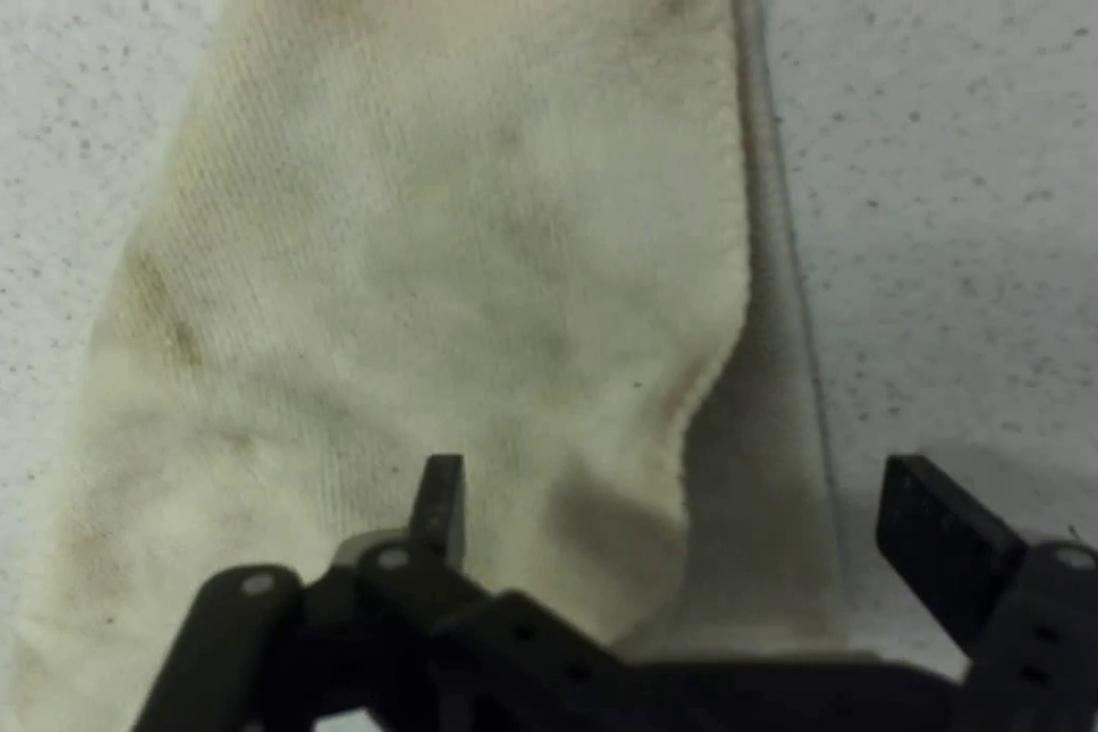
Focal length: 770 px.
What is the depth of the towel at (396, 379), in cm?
19.8
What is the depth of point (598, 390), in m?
0.189
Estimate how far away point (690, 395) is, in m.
0.185
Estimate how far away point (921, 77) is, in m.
0.154
